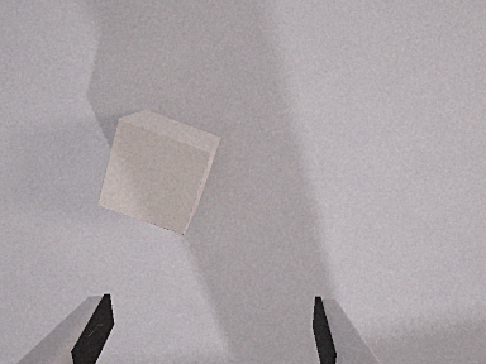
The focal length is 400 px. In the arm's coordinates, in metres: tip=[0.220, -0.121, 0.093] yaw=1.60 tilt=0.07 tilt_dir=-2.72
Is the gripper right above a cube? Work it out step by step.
Cube: pixel (157, 169)
Where the gripper would land: (240, 176)
Offset right in the picture ≈ -0.044 m
Offset up in the picture ≈ 0.016 m
Picture right, in the arm's axes = (cos(yaw), sin(yaw)) = (cos(1.60), sin(1.60)) = (-0.029, 1.000)
Picture up, in the arm's axes = (-sin(yaw), cos(yaw)) = (-1.000, -0.029)
Move = offset right × picture right + offset up × picture up = -0.044 × (-0.029, 1.000) + 0.016 × (-1.000, -0.029) = (-0.015, -0.044) m
Goal = tip + move = (0.220, -0.121) + (-0.015, -0.044) = (0.205, -0.165) m
Distance to move = √((-0.015)² + (-0.044)²) = 0.046 m
Lined up (within 0.02 m)? 0.046 ≥ 0.02, so no
